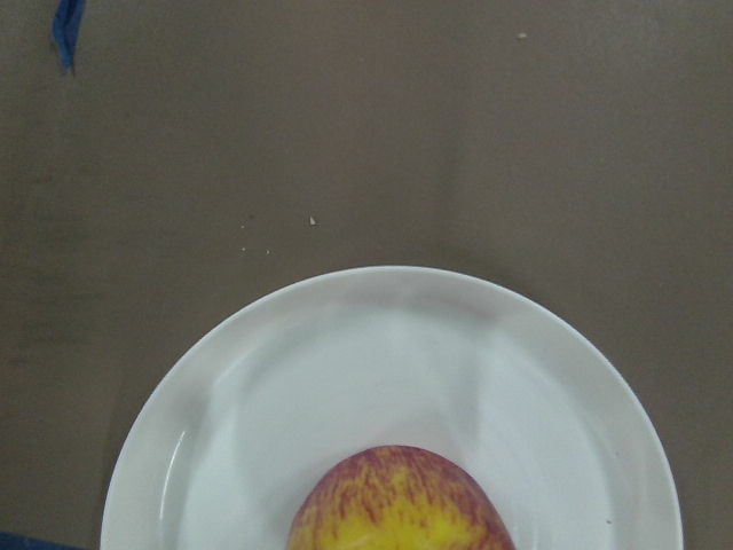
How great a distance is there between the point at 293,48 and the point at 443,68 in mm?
54

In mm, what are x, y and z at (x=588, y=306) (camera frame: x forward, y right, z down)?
(187, 77, 10)

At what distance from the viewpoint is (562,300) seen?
18.6 cm

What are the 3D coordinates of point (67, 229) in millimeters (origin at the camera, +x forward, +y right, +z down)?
(186, -105, -17)

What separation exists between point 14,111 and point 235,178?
0.267 ft

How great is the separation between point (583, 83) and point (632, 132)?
0.081 feet

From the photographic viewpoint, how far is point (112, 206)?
186 mm

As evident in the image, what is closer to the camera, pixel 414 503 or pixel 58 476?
pixel 414 503

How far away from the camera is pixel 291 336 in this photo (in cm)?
17.9

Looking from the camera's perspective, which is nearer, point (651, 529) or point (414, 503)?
point (414, 503)

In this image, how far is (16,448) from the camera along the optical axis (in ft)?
0.60

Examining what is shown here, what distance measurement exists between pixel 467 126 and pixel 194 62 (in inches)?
3.91

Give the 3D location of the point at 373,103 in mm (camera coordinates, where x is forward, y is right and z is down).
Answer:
(188, 2, -62)

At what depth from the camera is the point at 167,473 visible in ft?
0.58

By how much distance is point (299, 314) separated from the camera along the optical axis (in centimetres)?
17.7

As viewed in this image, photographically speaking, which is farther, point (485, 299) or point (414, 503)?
point (485, 299)

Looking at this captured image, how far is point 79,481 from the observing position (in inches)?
7.26

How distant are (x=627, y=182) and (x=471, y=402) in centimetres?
9.5

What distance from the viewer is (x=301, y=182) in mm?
187

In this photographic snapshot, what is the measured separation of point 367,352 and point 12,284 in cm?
12.6

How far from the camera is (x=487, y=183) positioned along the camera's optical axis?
0.19 m
